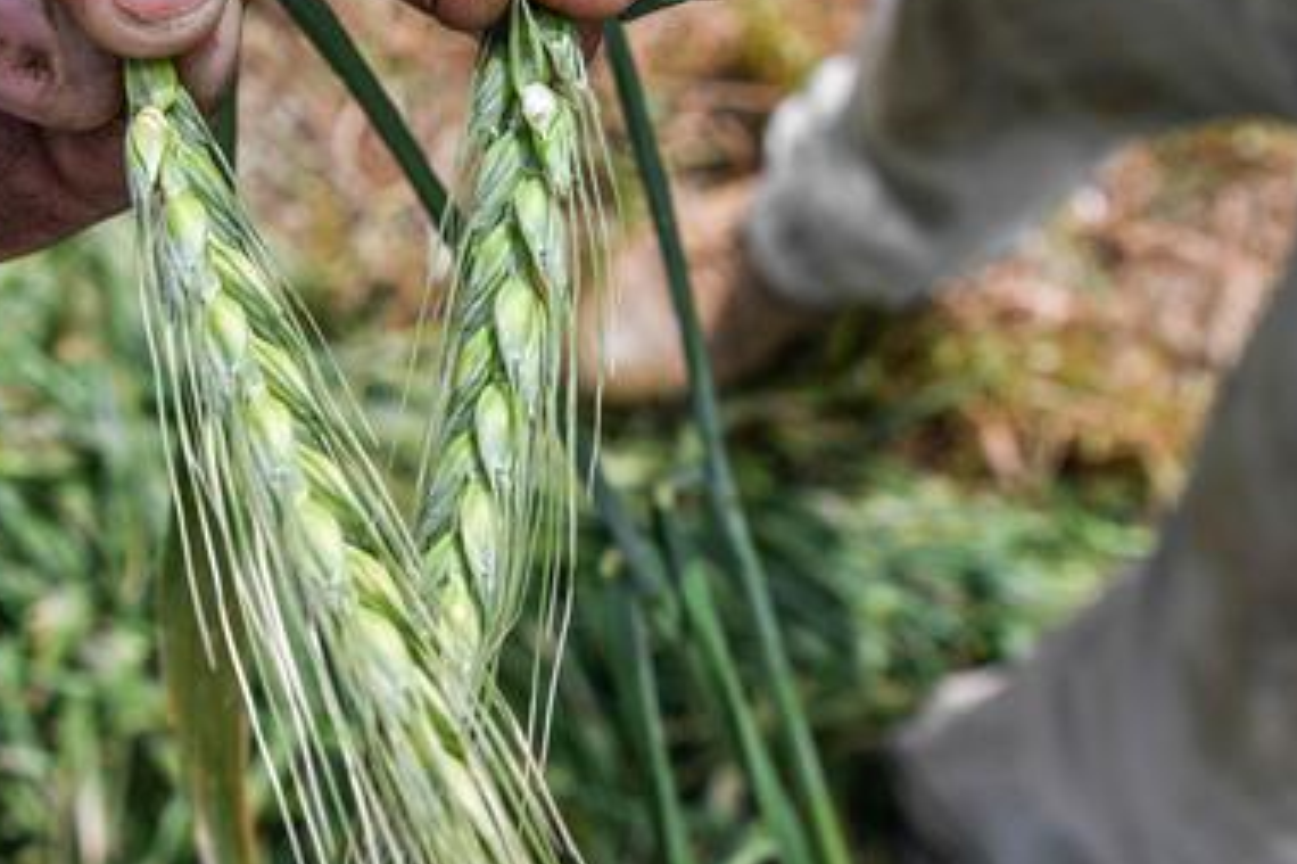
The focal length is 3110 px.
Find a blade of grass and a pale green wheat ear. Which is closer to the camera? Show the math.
Blade of grass: pixel (728, 500), depth ≈ 35.1 cm
Pale green wheat ear: pixel (513, 346), depth ≈ 30.1 cm
Compare the depths: 30.1 < 35.1
Closer: pale green wheat ear
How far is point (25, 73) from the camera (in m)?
0.322
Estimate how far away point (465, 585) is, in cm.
29.7
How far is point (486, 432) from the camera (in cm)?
30.0
